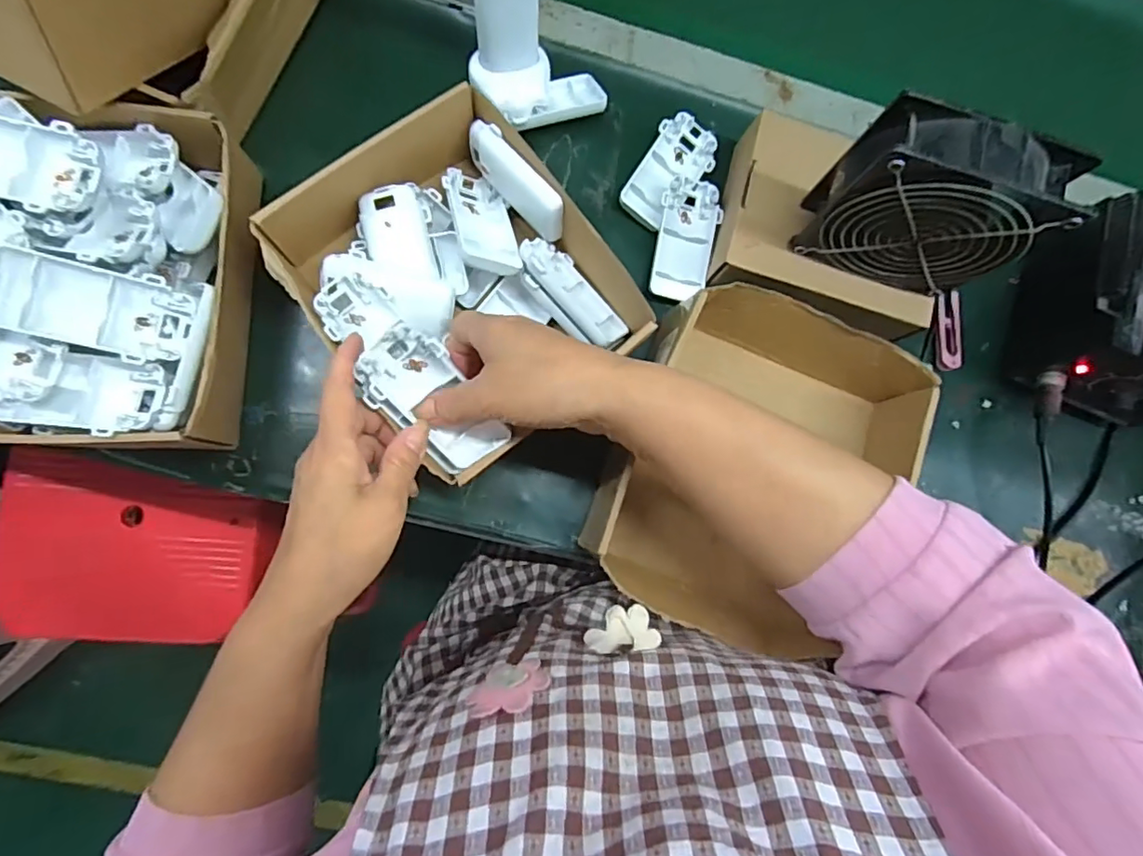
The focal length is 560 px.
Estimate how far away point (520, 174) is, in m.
0.390
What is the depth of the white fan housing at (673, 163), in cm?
45.1
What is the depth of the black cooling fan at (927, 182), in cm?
35.8
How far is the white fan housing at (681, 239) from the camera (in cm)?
44.2
